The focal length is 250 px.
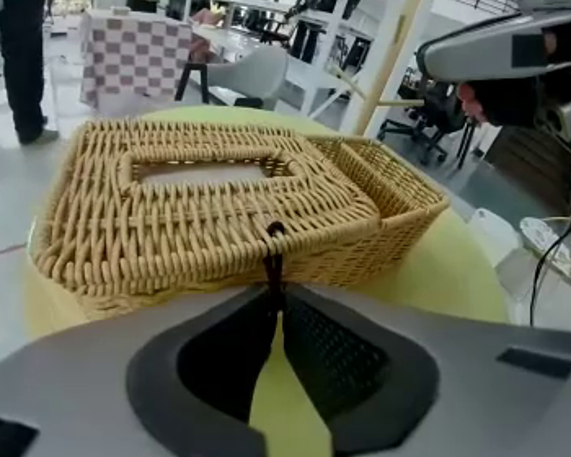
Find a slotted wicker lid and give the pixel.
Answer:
[209, 178]

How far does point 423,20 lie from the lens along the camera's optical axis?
113.8cm

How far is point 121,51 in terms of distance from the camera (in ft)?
3.264

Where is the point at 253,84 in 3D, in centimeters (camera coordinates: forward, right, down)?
(101.6, -15.0, -67.6)

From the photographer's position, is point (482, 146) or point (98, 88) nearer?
point (98, 88)

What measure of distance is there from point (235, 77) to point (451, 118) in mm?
1547

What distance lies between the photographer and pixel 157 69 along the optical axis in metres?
1.222

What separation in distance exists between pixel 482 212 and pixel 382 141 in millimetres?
933

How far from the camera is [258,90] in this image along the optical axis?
1011mm

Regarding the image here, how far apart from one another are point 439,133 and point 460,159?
32.4 cm

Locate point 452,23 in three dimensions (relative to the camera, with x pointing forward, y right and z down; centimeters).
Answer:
(428.6, 459.7, -502.0)

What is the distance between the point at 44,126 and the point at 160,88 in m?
0.916

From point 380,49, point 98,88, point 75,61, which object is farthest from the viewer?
point 75,61

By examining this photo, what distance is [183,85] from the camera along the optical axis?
3.241 ft

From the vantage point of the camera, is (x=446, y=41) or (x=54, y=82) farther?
(x=54, y=82)

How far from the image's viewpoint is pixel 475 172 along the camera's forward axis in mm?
2073

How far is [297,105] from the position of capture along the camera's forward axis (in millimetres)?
2252

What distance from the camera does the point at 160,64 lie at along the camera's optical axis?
121.0 cm
